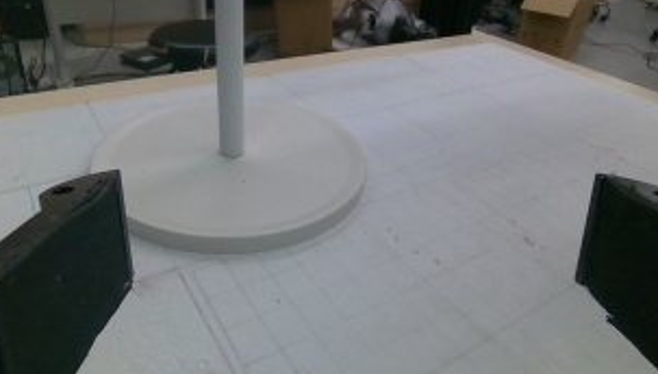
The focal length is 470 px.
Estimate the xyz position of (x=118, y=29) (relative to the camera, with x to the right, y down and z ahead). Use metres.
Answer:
(-1.004, -0.749, 2.159)

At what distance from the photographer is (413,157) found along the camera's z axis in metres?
0.413

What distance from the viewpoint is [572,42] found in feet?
9.583

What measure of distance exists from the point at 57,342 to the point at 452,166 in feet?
1.224

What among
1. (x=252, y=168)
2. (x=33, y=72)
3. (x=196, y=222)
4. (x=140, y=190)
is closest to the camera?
(x=196, y=222)

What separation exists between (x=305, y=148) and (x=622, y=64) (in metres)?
3.235

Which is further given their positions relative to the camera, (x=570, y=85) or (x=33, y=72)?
(x=33, y=72)

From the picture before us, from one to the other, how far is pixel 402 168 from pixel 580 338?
18.1 centimetres

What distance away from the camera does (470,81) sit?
1.924 ft

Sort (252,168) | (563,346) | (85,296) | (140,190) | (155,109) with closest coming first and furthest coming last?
(85,296) < (563,346) < (140,190) < (252,168) < (155,109)

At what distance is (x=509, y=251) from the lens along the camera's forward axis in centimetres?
31.9

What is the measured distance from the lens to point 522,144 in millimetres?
453

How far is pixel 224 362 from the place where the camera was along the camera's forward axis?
229 mm

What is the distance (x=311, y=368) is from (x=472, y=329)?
9.2cm

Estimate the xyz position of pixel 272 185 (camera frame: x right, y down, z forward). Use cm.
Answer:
(-4.1, -0.1, 33.8)

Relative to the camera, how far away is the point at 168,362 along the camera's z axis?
0.226m

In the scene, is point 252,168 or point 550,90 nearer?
point 252,168

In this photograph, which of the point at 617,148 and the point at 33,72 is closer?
the point at 617,148

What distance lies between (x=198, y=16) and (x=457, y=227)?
2048 millimetres

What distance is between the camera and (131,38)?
86.74 inches

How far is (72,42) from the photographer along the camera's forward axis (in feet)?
6.943

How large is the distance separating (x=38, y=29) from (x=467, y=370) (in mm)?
2983

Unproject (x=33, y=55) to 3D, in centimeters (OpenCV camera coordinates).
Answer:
(-146.1, -64.9, 222.2)
